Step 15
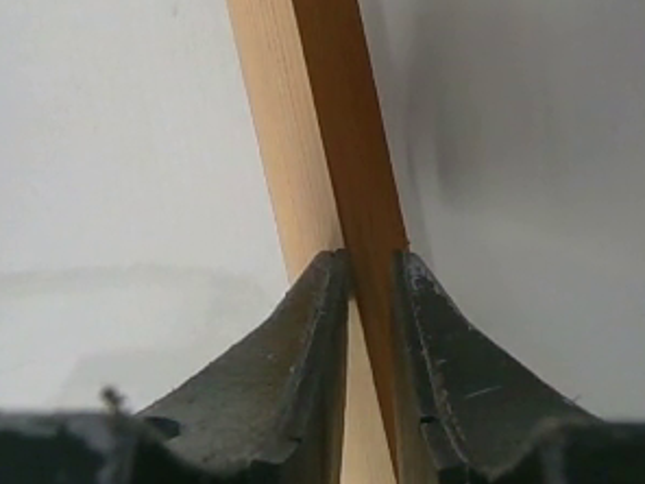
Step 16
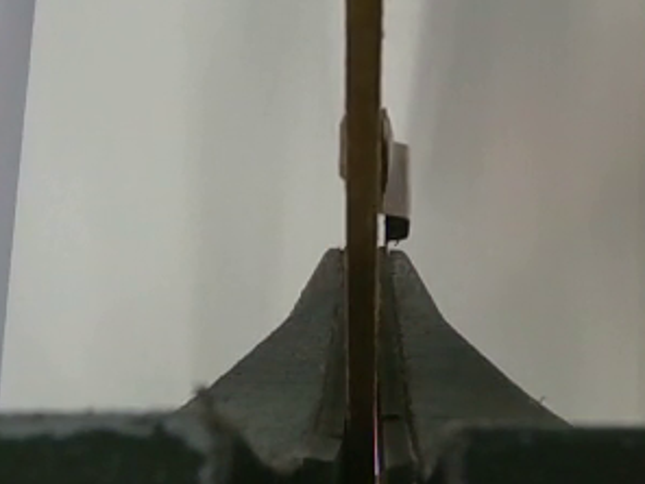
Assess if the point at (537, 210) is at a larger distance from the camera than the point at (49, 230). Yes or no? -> no
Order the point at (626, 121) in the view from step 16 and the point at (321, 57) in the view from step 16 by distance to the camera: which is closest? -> the point at (626, 121) in the view from step 16
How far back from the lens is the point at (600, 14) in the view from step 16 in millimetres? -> 460 mm
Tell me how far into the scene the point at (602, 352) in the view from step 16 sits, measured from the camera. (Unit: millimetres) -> 445 mm
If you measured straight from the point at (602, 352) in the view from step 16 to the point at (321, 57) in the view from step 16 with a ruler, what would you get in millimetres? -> 268 mm
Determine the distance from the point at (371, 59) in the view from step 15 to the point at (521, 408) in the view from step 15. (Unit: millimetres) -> 92 mm
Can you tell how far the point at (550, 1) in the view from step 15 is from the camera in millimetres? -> 135 mm
